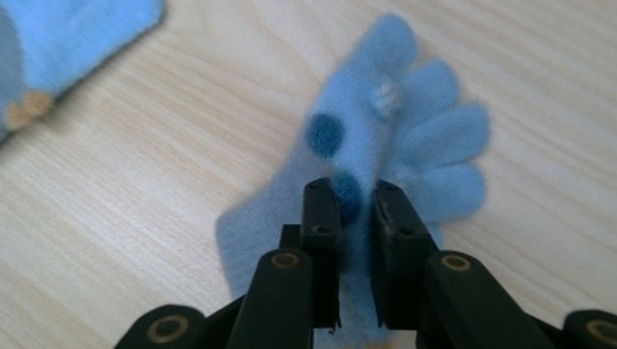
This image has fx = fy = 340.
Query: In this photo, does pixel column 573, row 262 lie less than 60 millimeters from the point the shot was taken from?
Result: No.
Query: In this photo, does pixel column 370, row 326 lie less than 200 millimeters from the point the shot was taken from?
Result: Yes.
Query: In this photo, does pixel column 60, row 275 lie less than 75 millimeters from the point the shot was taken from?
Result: No.
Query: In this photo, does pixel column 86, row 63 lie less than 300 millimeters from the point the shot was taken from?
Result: Yes.
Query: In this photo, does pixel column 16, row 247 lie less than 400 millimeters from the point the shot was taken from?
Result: Yes.
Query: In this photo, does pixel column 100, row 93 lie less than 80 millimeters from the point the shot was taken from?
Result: No.
